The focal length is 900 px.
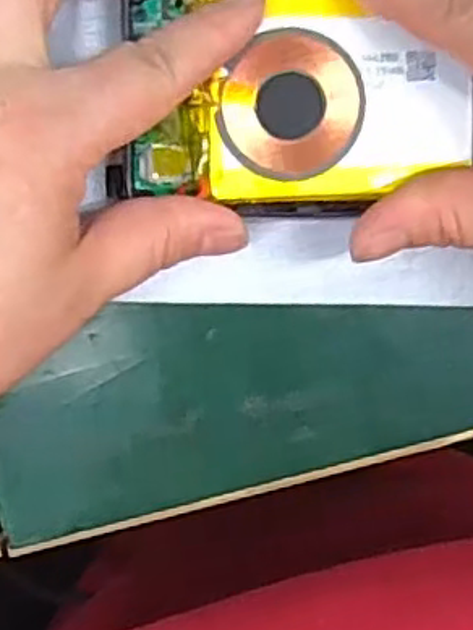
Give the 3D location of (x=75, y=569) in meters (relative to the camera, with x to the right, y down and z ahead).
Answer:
(-0.074, 0.116, 0.414)

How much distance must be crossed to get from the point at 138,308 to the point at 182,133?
0.183ft

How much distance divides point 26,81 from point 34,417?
0.370 feet

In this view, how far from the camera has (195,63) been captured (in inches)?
9.12

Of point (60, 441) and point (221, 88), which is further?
point (60, 441)

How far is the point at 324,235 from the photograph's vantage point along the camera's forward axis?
27.4cm

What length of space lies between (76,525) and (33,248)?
0.113 metres

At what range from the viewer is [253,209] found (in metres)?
0.263

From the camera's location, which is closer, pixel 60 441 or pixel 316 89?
pixel 316 89

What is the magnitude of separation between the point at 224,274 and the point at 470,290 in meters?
0.077

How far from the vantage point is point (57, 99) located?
8.34 inches

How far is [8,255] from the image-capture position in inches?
8.15

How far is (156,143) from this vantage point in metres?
0.262

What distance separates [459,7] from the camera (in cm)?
22.0

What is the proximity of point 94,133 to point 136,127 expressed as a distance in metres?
0.013

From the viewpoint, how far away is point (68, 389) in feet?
0.921

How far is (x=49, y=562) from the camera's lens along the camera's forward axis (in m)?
0.408

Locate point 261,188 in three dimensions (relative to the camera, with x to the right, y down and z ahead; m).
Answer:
(0.007, -0.036, 0.259)

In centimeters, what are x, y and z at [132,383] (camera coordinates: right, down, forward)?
(-3.3, 2.1, 28.2)

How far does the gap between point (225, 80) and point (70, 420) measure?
4.50 inches
